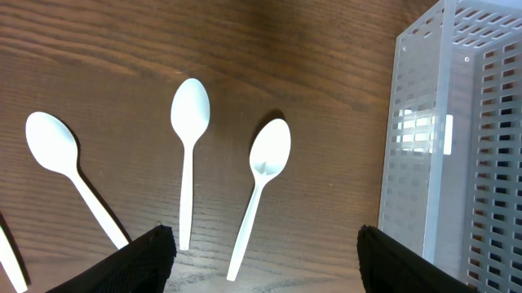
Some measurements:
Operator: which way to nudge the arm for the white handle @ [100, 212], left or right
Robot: Left.
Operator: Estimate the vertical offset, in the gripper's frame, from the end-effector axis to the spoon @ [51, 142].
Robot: Down: 3.1 centimetres.
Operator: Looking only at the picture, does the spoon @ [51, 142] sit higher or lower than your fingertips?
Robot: Higher.
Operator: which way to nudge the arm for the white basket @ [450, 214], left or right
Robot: Right.
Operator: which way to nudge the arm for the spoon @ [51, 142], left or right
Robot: Left.
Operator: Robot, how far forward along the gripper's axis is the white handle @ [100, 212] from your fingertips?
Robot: Roughly 12.6 centimetres.
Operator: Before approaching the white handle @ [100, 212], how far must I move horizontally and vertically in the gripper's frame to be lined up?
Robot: Left: 15.4 centimetres, then down: 9.4 centimetres.
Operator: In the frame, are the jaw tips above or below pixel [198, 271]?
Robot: Above.
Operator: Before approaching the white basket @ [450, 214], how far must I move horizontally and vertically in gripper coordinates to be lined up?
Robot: Right: 21.6 centimetres, then down: 12.9 centimetres.
